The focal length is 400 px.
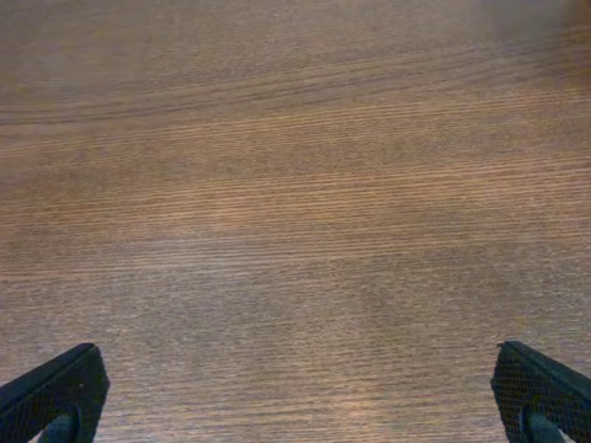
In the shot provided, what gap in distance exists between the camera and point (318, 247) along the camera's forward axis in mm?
200

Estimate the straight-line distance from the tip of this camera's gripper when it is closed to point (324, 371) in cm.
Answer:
8.4

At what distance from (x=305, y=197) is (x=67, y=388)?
0.150 m

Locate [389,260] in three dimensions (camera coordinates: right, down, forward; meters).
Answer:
(0.045, 0.019, 0.191)

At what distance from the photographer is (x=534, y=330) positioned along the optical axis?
16.7 cm

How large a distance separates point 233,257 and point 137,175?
0.084m

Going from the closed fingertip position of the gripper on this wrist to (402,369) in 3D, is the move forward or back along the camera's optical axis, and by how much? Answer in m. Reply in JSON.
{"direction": "forward", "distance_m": 0.073}

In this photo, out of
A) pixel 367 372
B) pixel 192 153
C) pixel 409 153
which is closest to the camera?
pixel 367 372

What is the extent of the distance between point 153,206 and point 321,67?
0.136 meters

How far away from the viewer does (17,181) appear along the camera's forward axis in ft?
0.817

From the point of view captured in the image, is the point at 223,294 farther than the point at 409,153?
No

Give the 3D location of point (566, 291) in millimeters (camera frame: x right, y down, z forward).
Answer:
(120, 31, 173)

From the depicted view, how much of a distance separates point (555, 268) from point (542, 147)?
69 mm

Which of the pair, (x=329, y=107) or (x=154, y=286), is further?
(x=329, y=107)

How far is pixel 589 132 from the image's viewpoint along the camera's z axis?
20.7 centimetres

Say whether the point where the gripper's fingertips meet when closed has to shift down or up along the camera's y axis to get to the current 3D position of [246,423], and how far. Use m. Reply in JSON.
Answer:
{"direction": "down", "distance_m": 0.051}

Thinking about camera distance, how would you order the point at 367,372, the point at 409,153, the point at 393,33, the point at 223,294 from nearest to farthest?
1. the point at 367,372
2. the point at 223,294
3. the point at 409,153
4. the point at 393,33

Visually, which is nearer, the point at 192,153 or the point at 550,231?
the point at 550,231

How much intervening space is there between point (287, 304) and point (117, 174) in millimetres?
133

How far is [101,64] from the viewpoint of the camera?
0.288 meters

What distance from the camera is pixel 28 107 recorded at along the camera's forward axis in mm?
279

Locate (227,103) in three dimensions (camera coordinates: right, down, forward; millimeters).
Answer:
(-43, -74, 253)

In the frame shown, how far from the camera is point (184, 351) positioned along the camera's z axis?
186 millimetres

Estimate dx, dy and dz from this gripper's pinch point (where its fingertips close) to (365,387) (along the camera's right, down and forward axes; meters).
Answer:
(0.028, 0.036, 0.072)

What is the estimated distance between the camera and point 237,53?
27.4 centimetres

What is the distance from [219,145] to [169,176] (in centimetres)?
3.4

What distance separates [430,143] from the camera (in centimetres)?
21.8
